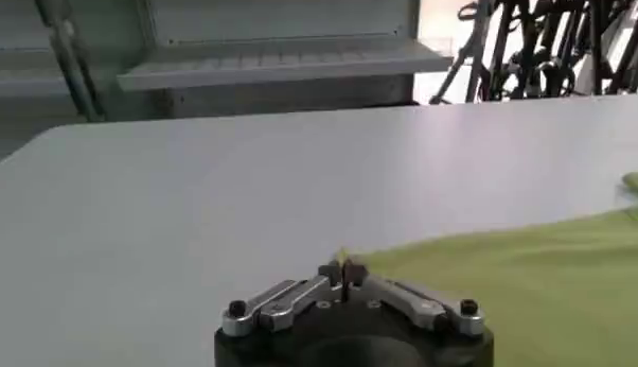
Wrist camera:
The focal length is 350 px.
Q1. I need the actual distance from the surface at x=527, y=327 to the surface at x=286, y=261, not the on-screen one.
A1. 144 millimeters

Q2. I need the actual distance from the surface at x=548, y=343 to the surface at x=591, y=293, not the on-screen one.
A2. 52 millimeters

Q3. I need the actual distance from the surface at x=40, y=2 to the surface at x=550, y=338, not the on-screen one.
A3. 968 millimeters

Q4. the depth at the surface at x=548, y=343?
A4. 178 millimeters

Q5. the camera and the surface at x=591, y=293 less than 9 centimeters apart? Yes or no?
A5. no

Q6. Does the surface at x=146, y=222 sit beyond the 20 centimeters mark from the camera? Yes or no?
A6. yes

